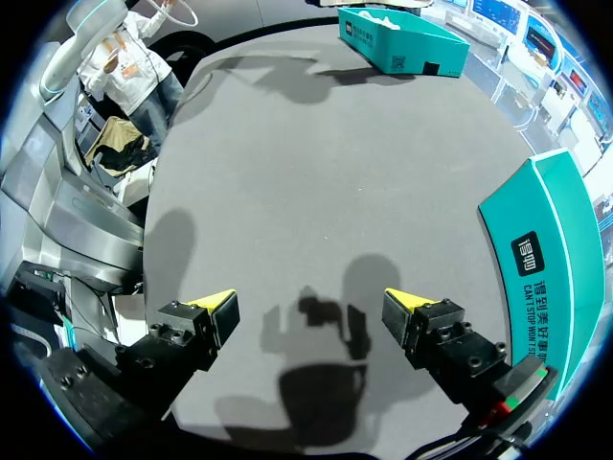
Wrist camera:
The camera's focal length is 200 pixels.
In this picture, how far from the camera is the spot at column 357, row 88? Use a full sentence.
The distance from the camera to the spot at column 357, row 88 is 387 millimetres.

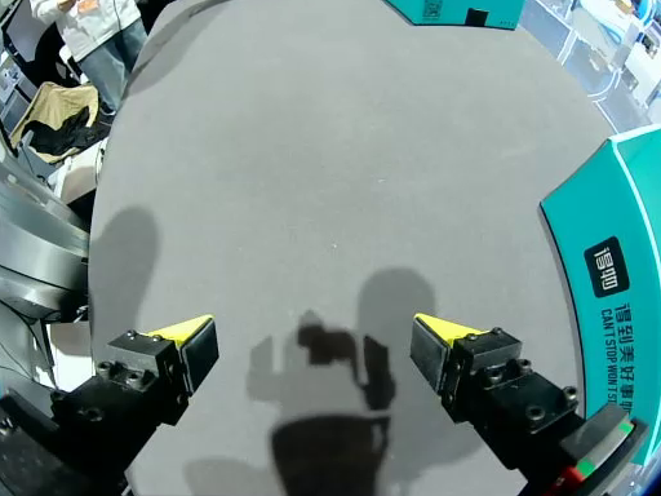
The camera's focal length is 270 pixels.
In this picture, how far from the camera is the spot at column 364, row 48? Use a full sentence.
The distance from the camera to the spot at column 364, row 48 is 360 millimetres.

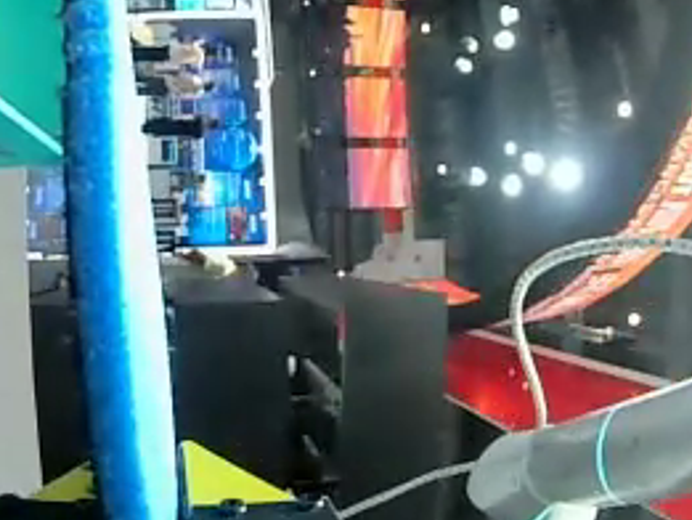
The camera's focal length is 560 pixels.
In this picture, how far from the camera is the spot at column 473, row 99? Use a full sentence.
The distance from the camera to the spot at column 473, row 99 is 6862 millimetres.

